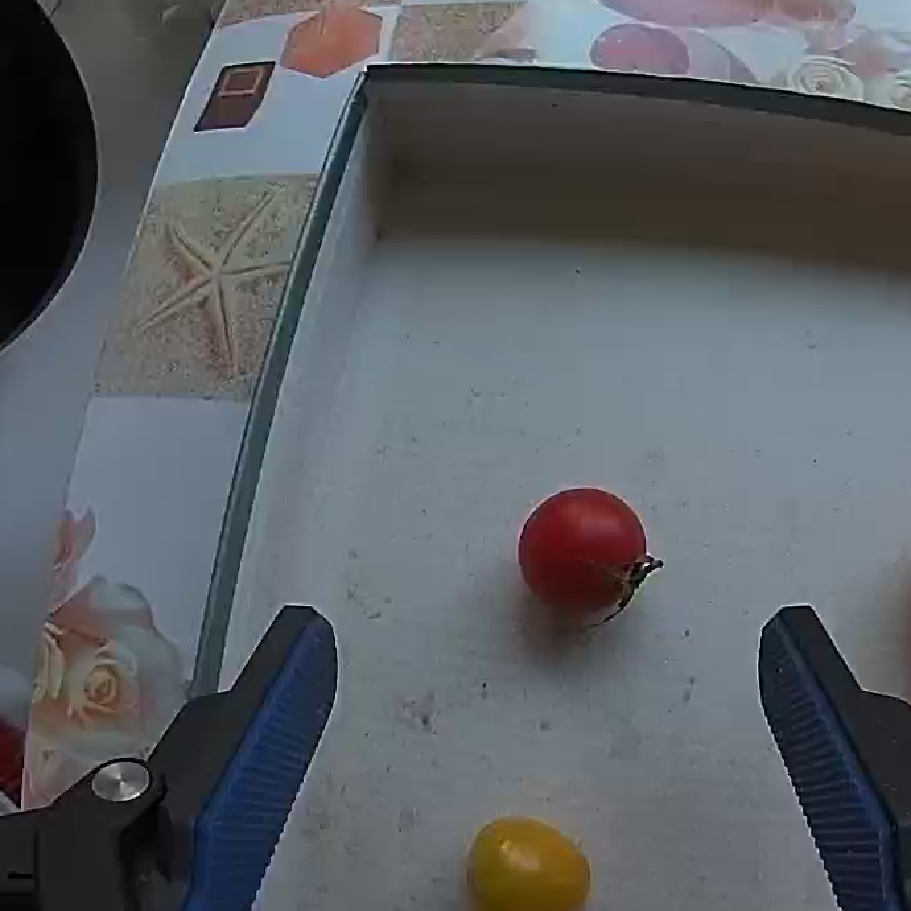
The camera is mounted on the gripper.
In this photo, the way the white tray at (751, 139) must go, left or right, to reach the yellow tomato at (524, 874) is left.
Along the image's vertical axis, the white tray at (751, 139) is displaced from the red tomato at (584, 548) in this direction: up.
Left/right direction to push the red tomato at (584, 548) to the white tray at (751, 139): right.
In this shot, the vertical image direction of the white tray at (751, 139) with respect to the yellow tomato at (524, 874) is up.
